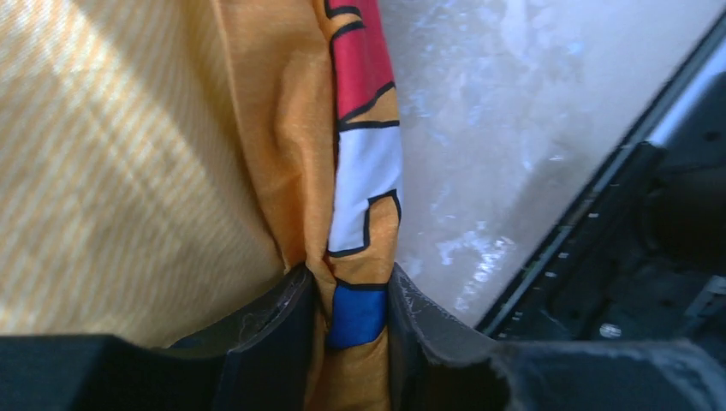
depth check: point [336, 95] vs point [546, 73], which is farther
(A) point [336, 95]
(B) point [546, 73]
B

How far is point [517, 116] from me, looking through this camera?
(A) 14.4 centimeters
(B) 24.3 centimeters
B

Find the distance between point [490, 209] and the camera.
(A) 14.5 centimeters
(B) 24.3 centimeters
B

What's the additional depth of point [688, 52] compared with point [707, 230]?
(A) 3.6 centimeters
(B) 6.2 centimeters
B

